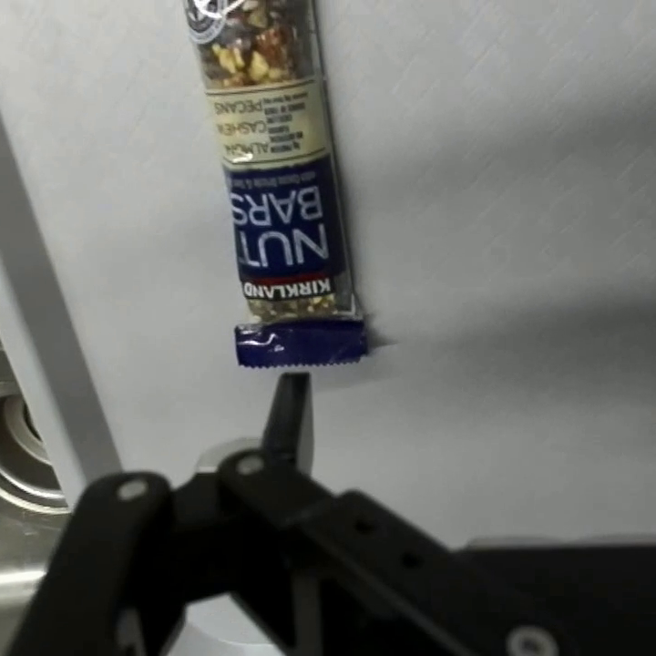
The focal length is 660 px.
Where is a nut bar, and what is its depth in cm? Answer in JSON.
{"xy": [282, 199], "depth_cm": 20.6}
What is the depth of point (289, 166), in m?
0.20
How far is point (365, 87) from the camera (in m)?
0.21
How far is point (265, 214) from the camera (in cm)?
20.8
